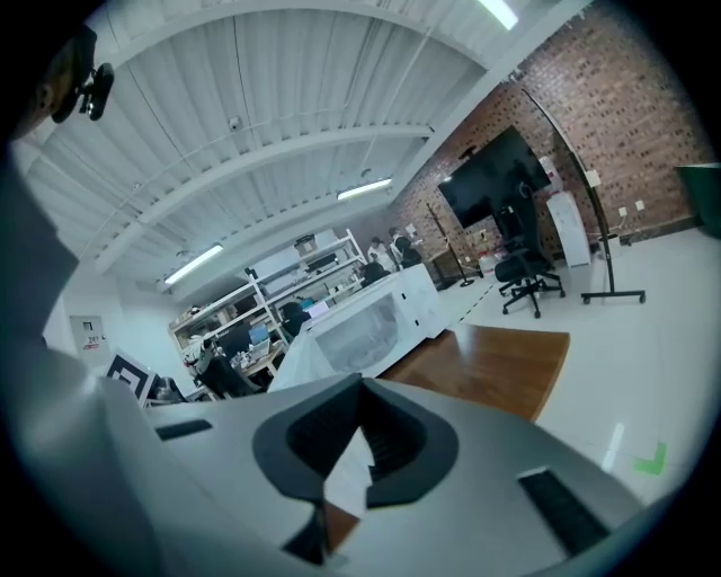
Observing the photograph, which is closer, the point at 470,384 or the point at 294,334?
the point at 470,384

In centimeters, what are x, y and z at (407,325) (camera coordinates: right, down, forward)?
(15.7, 13.1, 55.4)

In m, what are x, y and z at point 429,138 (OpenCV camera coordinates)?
(1.258, -2.701, 2.382)

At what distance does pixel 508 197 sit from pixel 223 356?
3458 millimetres

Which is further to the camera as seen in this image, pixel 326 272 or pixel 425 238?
pixel 425 238

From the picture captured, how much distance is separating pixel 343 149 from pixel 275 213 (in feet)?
5.566

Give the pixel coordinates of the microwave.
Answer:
[367, 321]

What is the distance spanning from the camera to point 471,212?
1832 mm

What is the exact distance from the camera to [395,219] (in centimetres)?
439.6

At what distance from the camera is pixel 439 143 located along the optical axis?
2.302m

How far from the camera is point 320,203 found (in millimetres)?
3222

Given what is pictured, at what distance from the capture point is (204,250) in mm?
1938

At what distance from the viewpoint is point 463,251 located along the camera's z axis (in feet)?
9.884

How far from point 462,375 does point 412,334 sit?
22.6 cm

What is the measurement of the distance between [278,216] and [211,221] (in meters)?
1.235

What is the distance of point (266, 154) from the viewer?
1465 mm

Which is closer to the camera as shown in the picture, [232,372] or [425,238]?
[232,372]

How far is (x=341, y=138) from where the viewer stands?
174.7 cm
